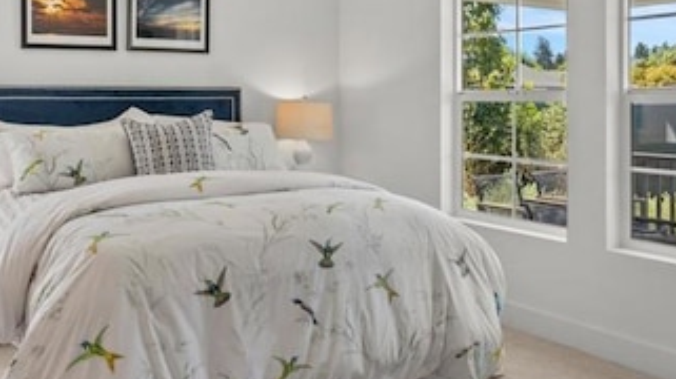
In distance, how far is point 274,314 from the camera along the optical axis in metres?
2.60

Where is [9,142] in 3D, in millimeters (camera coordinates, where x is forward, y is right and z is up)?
(3488, -1648, 233)

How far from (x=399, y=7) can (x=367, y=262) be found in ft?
7.88

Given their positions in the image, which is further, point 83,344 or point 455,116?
point 455,116

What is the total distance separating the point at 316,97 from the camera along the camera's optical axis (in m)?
5.17

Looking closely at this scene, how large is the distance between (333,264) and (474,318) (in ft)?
2.40

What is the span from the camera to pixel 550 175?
406 cm

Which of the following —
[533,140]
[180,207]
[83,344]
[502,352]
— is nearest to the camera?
[83,344]

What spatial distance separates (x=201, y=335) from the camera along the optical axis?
7.97 ft

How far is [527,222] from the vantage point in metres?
4.23

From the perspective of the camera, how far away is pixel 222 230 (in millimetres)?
2570

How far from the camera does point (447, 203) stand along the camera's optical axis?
456 centimetres

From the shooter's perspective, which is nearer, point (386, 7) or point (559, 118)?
point (559, 118)

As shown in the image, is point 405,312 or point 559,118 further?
point 559,118

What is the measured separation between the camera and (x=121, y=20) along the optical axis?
4254 millimetres

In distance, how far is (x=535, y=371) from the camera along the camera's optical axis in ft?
11.4

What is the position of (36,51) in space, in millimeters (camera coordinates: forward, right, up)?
(3966, -1731, 787)

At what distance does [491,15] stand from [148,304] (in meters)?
2.87

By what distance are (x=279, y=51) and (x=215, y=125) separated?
1.15m

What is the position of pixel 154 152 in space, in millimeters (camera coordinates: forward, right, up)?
(3569, -922, 184)

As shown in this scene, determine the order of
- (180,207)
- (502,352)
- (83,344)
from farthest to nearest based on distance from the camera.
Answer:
(502,352) > (180,207) > (83,344)

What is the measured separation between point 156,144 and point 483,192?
1992mm

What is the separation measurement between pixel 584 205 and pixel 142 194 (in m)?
2.20
